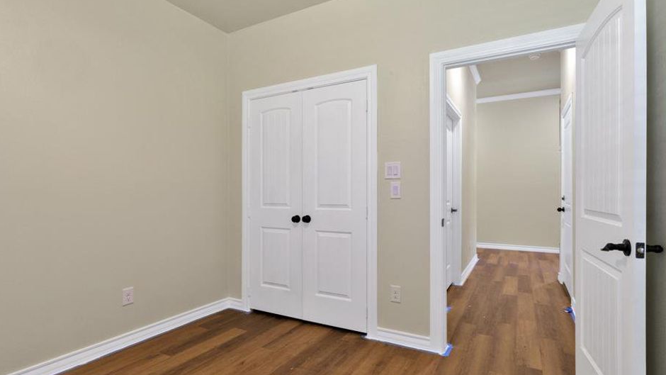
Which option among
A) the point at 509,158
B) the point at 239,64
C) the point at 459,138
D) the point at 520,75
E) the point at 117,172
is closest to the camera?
the point at 117,172

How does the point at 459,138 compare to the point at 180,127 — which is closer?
the point at 180,127

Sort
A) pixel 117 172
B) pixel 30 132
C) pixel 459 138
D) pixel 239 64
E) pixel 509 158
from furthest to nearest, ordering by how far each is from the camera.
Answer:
pixel 509 158, pixel 459 138, pixel 239 64, pixel 117 172, pixel 30 132

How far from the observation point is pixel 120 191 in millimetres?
2660

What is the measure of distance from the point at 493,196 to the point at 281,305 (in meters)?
5.19

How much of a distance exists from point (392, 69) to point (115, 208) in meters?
2.34

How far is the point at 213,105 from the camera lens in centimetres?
344

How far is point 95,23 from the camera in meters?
2.53

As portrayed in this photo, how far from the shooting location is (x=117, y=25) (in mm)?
2662

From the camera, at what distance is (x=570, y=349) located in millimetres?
2451

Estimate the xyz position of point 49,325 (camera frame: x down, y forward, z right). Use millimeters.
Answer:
(886, 2238, -1812)

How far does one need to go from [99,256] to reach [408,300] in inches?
89.6

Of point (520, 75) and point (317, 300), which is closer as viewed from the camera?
point (317, 300)

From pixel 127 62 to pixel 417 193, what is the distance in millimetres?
2421

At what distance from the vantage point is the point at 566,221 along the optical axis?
13.0ft

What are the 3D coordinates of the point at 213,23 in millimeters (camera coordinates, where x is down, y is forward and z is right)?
(-1565, 3383, -1135)

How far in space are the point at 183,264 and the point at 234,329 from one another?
0.74 metres

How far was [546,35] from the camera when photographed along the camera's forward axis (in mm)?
2161

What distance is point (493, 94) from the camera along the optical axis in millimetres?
6659

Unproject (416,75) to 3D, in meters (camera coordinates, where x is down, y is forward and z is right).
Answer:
(-0.83, 2.59, 0.62)

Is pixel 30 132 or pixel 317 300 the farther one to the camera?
pixel 317 300

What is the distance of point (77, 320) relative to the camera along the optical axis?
237 centimetres

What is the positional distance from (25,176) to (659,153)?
3343mm
